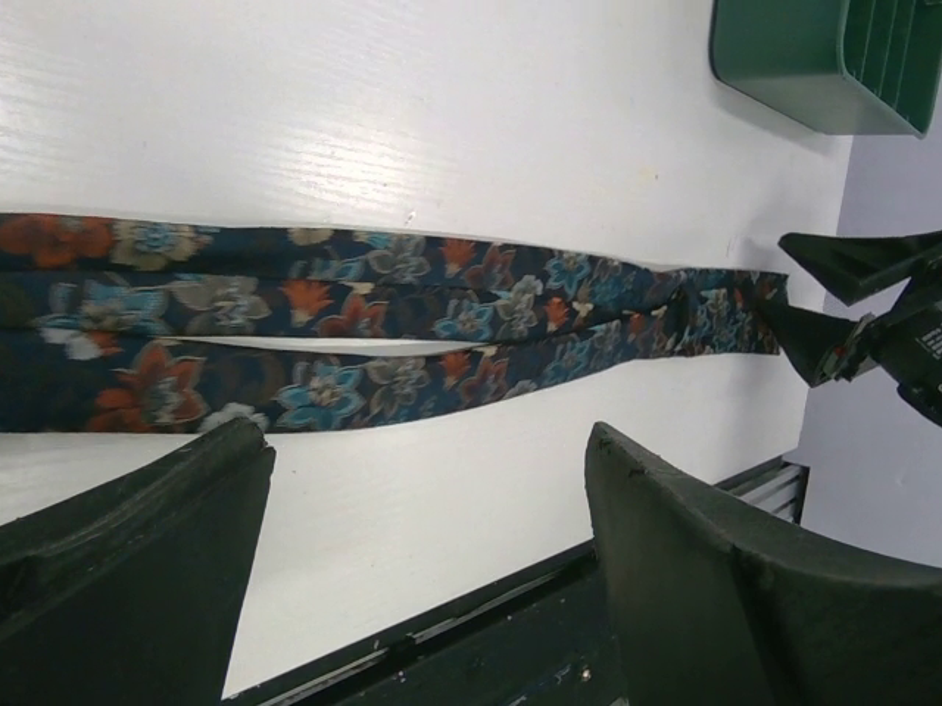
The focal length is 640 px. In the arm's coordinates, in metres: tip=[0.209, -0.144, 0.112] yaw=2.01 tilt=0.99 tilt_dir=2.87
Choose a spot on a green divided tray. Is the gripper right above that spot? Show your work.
Green divided tray: pixel (836, 59)
Spot straight below the gripper: (230, 367)
Offset right in the image ≈ 0.357 m
Offset up in the image ≈ 0.147 m
Image right, in the arm's axes = (cos(yaw), sin(yaw)) = (cos(2.01), sin(2.01)) = (-0.425, 0.905)
Image up, in the arm's axes = (-sin(yaw), cos(yaw)) = (-0.905, -0.425)
Move = offset right * image right + offset up * image up = 0.357 * (-0.425, 0.905) + 0.147 * (-0.905, -0.425) = (-0.285, 0.261) m
New position = tip + move = (0.209, -0.144) + (-0.285, 0.261) = (-0.076, 0.117) m
Length of the move = sqrt((-0.285)^2 + 0.261^2) = 0.386 m
Lined up (within 0.02 m)? 0.386 >= 0.02, so no
